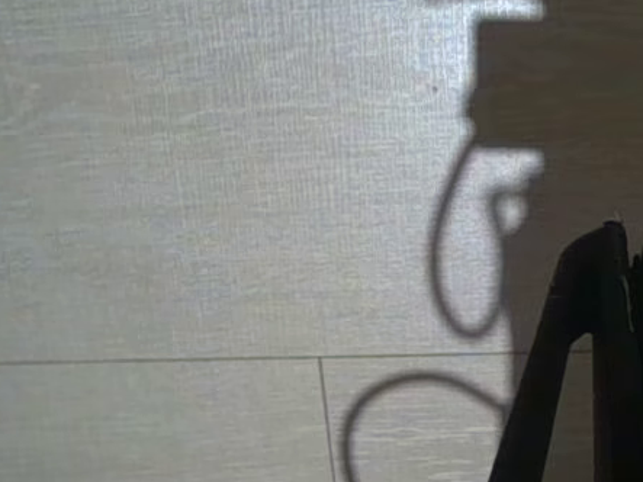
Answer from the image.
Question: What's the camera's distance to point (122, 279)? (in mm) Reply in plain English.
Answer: Relative to the camera, point (122, 279) sits at a depth of 515 millimeters.

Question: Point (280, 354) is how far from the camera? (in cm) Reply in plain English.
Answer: From where the picture was taken, point (280, 354) is about 50.5 centimeters away.

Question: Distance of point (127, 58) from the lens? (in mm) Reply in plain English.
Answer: Point (127, 58) lies at roughly 484 millimeters from the camera.

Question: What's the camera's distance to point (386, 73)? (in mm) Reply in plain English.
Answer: The estimated depth of point (386, 73) from the camera is 454 millimeters.

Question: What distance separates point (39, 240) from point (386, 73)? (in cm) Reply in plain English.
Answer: The segment joining point (39, 240) and point (386, 73) has a length of 19.8 centimeters.

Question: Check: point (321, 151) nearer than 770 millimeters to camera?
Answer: Yes.

